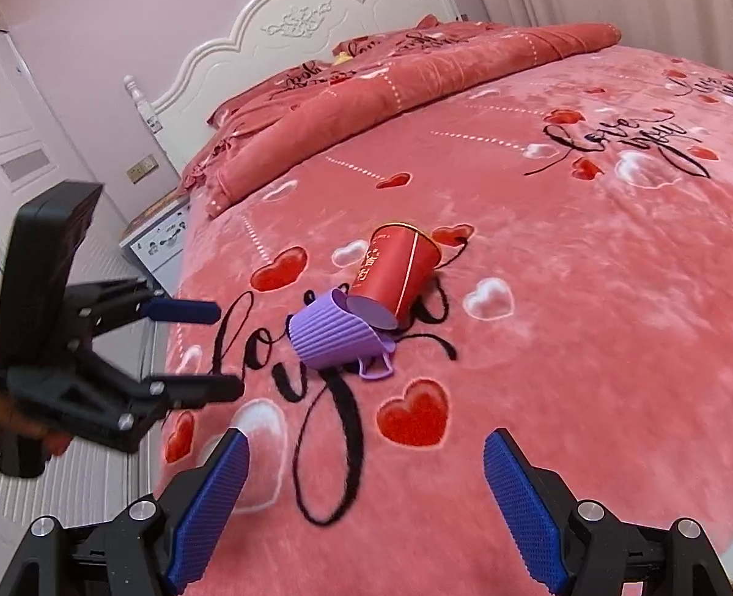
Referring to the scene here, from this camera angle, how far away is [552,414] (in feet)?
0.709

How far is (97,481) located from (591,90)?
1.567m

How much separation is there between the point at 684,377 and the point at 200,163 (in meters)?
1.468

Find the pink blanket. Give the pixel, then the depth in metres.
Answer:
(608, 314), 0.252 metres

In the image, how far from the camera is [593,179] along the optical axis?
39.6 cm

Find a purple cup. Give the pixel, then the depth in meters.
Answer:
[330,339], 0.296 meters

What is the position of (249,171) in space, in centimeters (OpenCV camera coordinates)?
(-27.2, -30.3, 82.5)

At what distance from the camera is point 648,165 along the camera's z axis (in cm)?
38.2

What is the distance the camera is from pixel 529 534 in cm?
7.4

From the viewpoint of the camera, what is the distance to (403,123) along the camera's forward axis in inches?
32.99

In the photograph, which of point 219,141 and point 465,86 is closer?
point 465,86

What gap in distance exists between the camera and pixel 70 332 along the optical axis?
167mm

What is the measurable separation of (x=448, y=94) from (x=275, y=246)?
0.708 meters

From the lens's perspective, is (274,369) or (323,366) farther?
(274,369)

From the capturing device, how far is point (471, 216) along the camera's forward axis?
0.425 metres

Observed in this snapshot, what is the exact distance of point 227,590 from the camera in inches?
7.52

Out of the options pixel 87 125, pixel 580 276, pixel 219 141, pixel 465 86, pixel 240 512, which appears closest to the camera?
pixel 240 512

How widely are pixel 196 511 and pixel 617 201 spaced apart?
0.459 metres

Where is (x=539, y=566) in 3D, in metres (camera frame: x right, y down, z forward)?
(0.041, 0.060, 0.064)

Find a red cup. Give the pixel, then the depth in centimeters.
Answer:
(397,278), 30.7 centimeters
